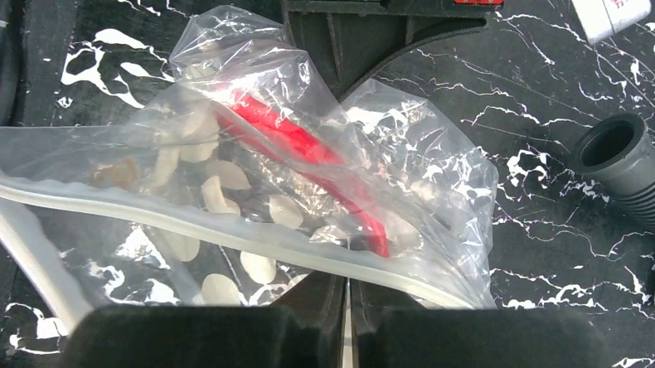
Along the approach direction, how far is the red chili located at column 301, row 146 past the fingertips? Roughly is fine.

8 centimetres

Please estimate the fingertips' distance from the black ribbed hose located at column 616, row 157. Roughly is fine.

21 centimetres

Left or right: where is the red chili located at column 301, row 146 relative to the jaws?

left

